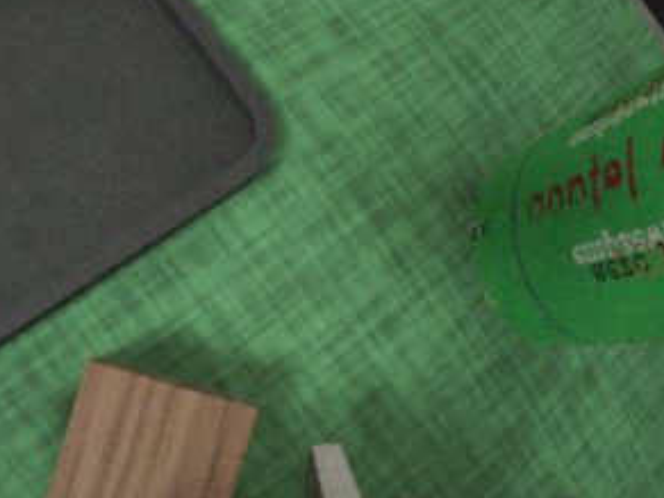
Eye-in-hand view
Looking through the camera, the block at (x=148, y=462) is about 12 centimetres away.
The range from the camera to the surface at (x=158, y=342) is 16 centimetres.
The camera is separated from the surface at (x=249, y=364) by 17 centimetres.
